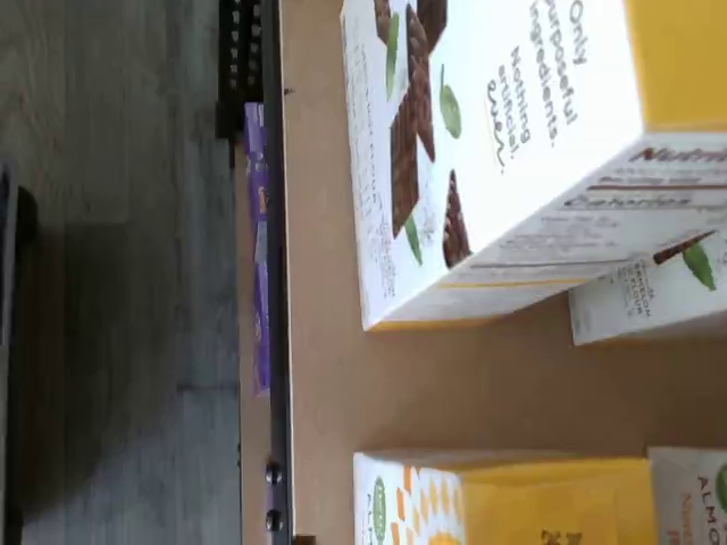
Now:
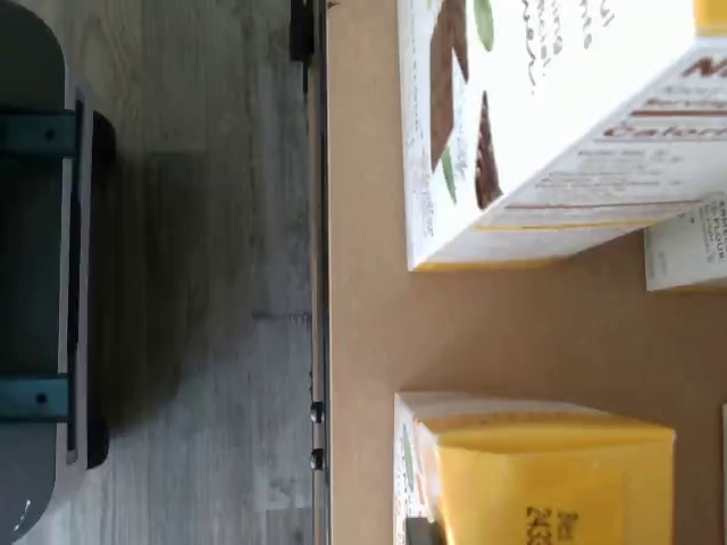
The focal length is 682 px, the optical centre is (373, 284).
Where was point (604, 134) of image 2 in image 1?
[565, 204]
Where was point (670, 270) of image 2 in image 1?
[595, 325]
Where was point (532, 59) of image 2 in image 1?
[500, 146]
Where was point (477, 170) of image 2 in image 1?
[445, 235]
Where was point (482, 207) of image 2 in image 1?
[449, 266]
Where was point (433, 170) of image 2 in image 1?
[395, 236]
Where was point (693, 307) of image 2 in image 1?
[615, 358]
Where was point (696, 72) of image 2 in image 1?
[641, 157]
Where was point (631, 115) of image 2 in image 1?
[587, 189]
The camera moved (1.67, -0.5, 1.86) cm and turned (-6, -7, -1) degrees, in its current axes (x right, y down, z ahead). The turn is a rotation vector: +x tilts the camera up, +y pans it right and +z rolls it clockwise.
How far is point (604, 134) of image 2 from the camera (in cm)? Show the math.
In image 1: (565, 204)
Lens distortion: small
Without the rotation = (565, 204) rotated by (6, 7, 1) degrees = (665, 129)
Shift in x = 665 − 604 = 61 px
Pixels from centre = 665 − 373 = 292 px
Depth = (focal length × move right − pixels from centre × move ahead) / shift = (682 × 1.67 − 292 × 1.86) / 61 = (1138.94 − 543.12) / 61 = 595.82 / 61 = 9.8 cm
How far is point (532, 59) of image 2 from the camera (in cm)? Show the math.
In image 1: (500, 146)
Lens distortion: small
Without the rotation = (500, 146) rotated by (6, 7, 1) degrees = (597, 67)
Shift in x = 597 − 532 = 65 px
Pixels from centre = 597 − 373 = 224 px
Depth = (focal length × move right − pixels from centre × move ahead) / shift = (682 × 1.67 − 224 × 1.86) / 65 = (1138.94 − 416.64) / 65 = 722.3 / 65 = 11.1 cm
